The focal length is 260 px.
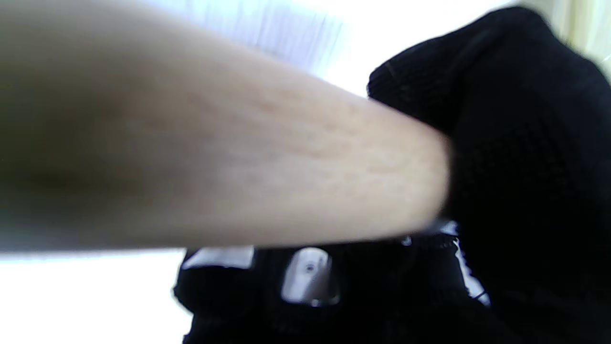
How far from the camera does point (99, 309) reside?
180mm

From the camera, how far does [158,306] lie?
21.4 cm

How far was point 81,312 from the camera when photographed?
0.17 metres
